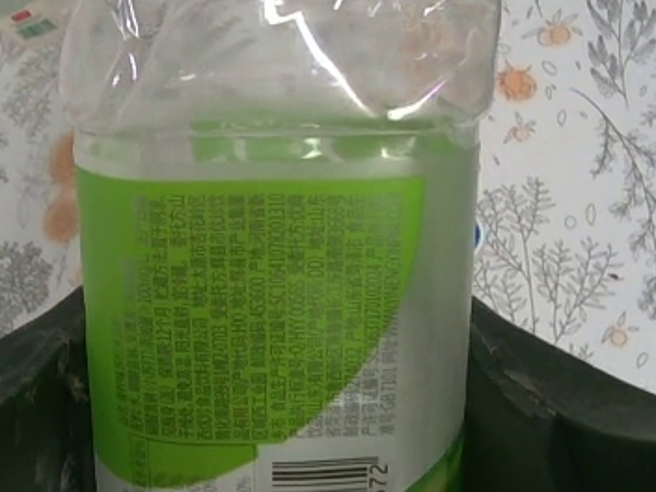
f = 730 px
Prompt: what's the real distance point 589,138 to point 243,116
Response: ~14.3 in

Prompt: Please tell me the depth of the bottle at pixel 280,107 as seen from the camera.
Response: ~3.0 in

Prompt: From the camera's viewpoint, is point 243,116 closer in than point 589,138?
Response: yep

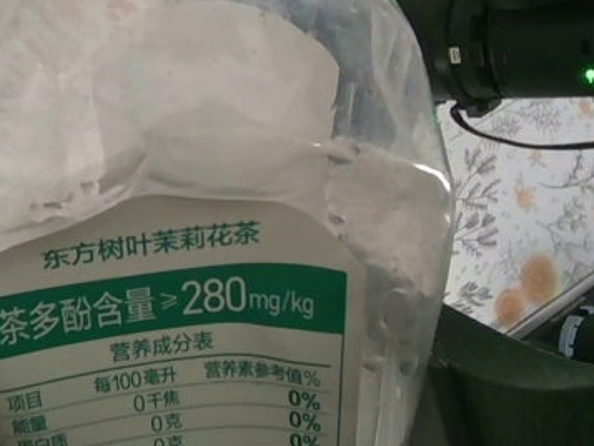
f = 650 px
Prompt: what's the real distance the tall labelled bottle at pixel 170,257 to point 79,285
Response: ~0.4 in

Prompt: Please tell me the depth of the tall labelled bottle at pixel 170,257 as seen from the camera.
Response: ~2.7 in

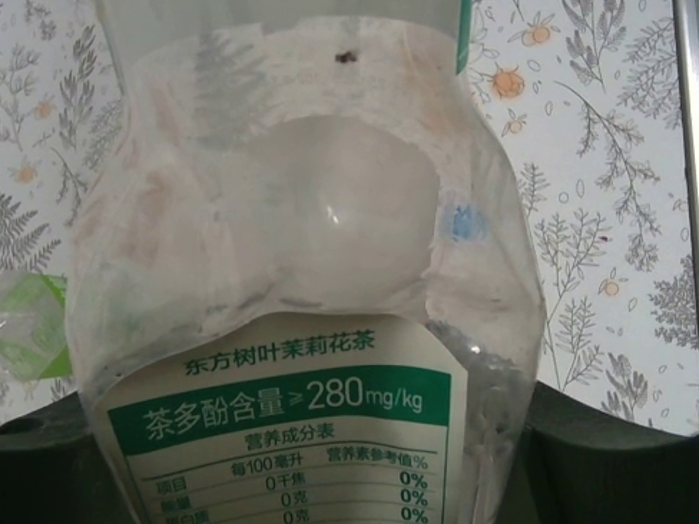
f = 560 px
Prompt: what's the real distance point 656,204 to point 46,358
Response: ~14.9 in

Prompt: Please tell me the depth of point 50,155 as seen from the camera.
Response: ~18.3 in

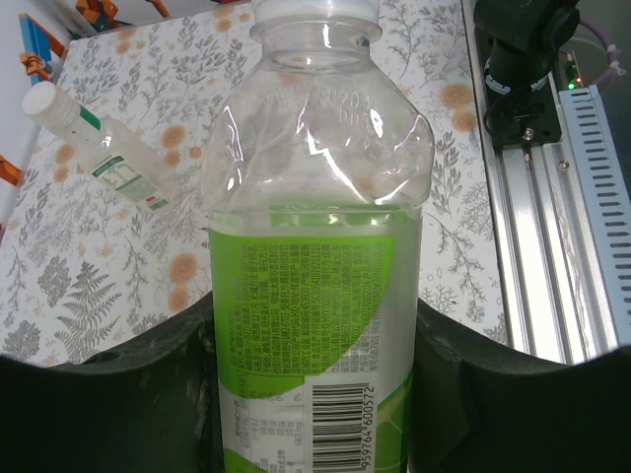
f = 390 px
Prompt: what's the real distance the slim bottle at pixel 99,149 to point 315,329
Response: ~16.6 in

Prompt: Please tell me the depth of point 553,341 as seen from the camera.
Response: ~14.3 in

